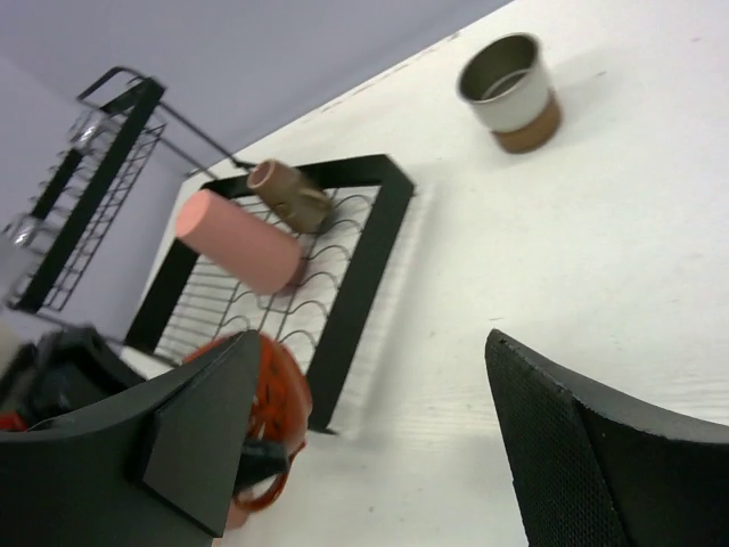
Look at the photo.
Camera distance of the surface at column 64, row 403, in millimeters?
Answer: Around 178 mm
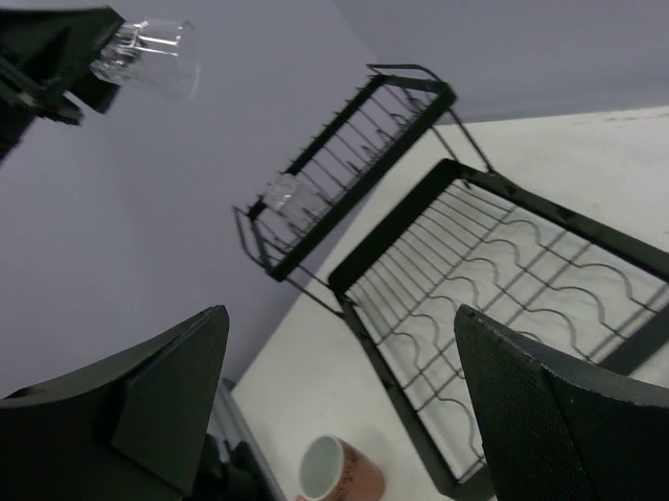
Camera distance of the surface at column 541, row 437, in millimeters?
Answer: Around 83 mm
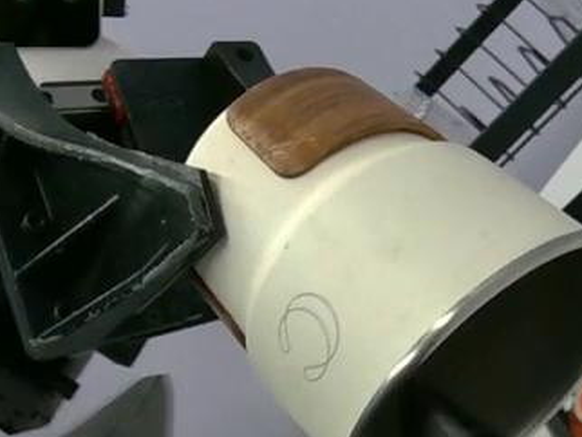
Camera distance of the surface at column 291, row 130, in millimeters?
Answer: Around 157 mm
